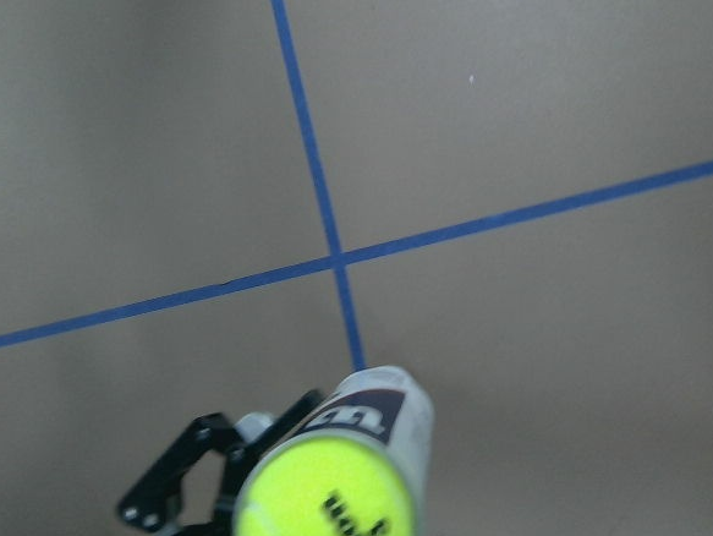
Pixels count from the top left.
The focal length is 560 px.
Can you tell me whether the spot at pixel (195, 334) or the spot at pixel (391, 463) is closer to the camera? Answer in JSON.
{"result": "spot at pixel (391, 463)"}
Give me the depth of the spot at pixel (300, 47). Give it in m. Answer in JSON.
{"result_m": 0.450}
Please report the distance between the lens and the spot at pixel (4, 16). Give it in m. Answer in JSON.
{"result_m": 0.494}
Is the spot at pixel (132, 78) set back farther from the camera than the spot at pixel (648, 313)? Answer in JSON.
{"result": true}
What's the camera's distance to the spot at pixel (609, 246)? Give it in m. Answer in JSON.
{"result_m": 0.409}
